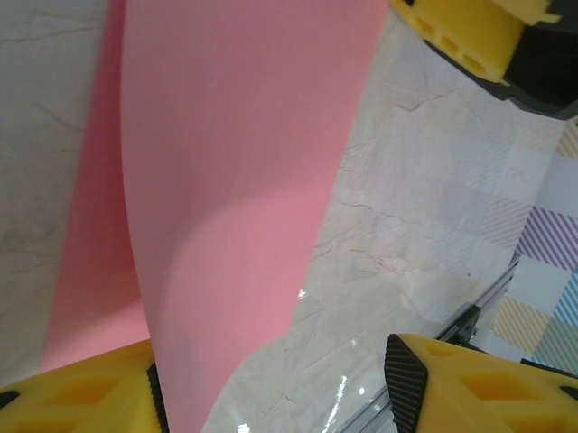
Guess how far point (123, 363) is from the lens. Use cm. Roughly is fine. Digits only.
7
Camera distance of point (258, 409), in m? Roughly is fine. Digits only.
0.18
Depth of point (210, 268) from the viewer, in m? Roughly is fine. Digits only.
0.12
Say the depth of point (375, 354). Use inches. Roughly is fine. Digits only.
11
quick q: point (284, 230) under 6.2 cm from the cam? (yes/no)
No.
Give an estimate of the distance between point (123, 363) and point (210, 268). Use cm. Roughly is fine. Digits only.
5
